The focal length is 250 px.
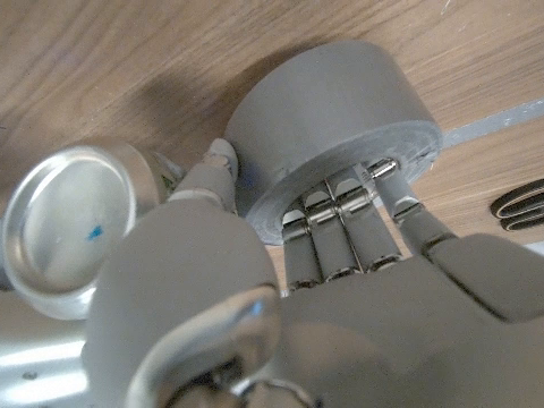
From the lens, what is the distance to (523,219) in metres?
0.286

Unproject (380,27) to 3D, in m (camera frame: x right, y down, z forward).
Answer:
(0.066, -0.098, 0.151)

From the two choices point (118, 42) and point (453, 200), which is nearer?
point (118, 42)

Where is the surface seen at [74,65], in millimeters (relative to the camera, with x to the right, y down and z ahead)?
(-131, -85, 179)

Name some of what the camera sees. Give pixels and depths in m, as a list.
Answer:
- tape (332,113): 0.105 m

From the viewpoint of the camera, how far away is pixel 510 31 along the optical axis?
14.8 centimetres

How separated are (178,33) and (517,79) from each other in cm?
23.1

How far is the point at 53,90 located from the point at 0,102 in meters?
0.047

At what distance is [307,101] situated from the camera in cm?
11.0

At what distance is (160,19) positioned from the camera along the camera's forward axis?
155 mm

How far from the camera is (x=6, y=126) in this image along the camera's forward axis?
0.222 meters

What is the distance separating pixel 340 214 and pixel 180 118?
16.0 centimetres

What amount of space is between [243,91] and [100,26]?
3.51 inches

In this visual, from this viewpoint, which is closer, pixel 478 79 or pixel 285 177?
pixel 285 177

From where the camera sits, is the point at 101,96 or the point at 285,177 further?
the point at 101,96

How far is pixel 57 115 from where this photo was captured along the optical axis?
0.211 m

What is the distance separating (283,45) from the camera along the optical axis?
16.3 centimetres

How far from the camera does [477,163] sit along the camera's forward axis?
233 mm
